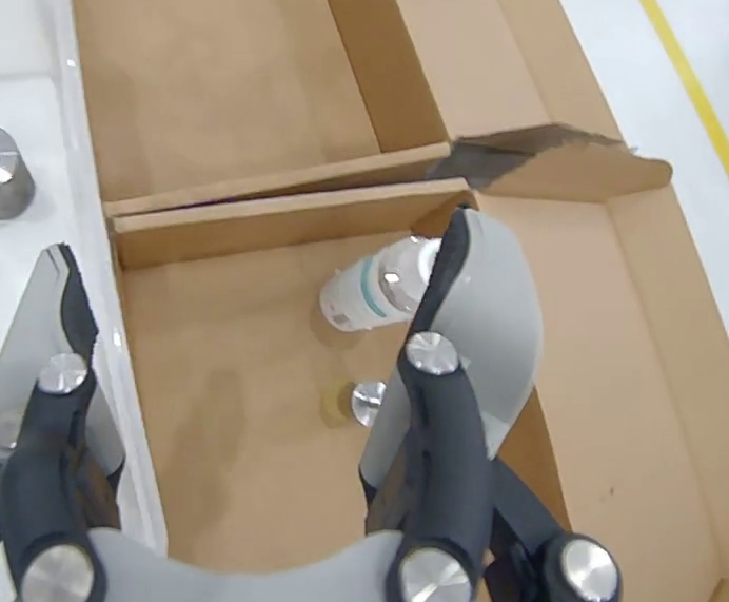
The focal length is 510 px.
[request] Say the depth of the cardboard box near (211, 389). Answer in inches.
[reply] The depth is 11.7in.
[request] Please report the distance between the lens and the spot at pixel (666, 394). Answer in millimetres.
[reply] Estimated at 447mm.
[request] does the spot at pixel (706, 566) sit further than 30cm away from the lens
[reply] Yep.
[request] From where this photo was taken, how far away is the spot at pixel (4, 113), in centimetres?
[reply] Somewhere near 27.1cm.
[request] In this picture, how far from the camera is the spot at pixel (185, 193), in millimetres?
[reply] The spot at pixel (185, 193) sits about 247mm away.
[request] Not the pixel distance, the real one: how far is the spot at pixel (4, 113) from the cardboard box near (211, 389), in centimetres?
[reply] Roughly 21.8cm.
